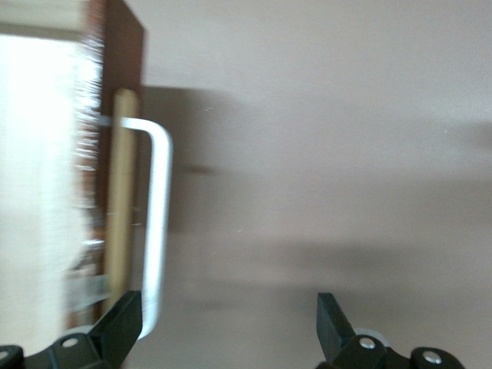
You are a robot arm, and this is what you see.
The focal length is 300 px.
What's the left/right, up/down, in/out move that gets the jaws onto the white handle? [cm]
left 5.5 cm, then up 6.0 cm, then forward 6.1 cm

